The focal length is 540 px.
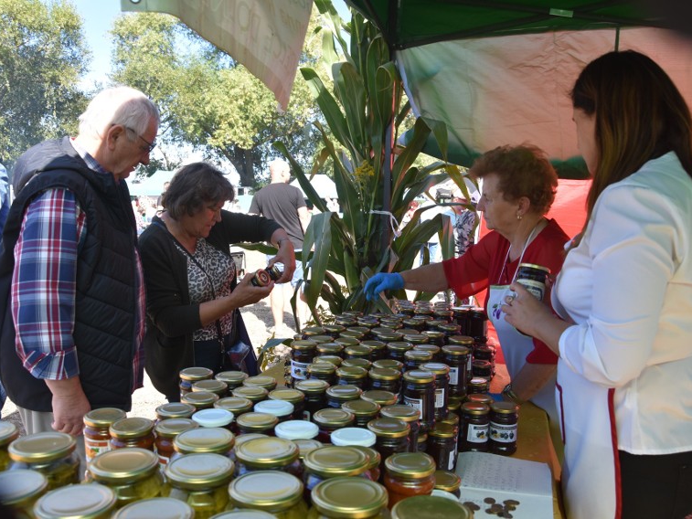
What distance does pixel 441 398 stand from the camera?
162 cm

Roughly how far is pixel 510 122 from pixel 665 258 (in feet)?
9.85

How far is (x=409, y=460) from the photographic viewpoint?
1.07 m

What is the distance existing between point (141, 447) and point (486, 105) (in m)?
3.46

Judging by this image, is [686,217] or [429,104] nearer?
[686,217]

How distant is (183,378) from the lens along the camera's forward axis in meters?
1.70

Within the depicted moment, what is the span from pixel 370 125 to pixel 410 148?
0.29 metres

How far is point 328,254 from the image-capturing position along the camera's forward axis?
9.57ft

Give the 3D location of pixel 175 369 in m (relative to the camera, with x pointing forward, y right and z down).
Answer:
(2.69, -0.85, 0.55)

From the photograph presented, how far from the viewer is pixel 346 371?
162 cm

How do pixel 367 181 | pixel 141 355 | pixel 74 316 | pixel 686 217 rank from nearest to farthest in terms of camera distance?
pixel 686 217, pixel 74 316, pixel 141 355, pixel 367 181

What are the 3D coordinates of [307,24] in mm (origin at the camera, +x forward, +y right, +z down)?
(1872, -133, -815)

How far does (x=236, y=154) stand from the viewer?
1278 inches

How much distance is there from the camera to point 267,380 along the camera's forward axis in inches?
62.2

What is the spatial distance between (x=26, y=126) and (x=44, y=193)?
27.9m

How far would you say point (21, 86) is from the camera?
82.2 ft

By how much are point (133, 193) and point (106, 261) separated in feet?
78.0

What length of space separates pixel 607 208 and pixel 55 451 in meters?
1.33

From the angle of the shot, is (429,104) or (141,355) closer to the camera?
(141,355)

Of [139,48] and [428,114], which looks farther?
[139,48]

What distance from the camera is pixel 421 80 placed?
3.67m

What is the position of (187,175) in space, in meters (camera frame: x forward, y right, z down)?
(2.70, -0.79, -0.42)

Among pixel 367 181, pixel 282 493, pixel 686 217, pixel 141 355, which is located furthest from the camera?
pixel 367 181
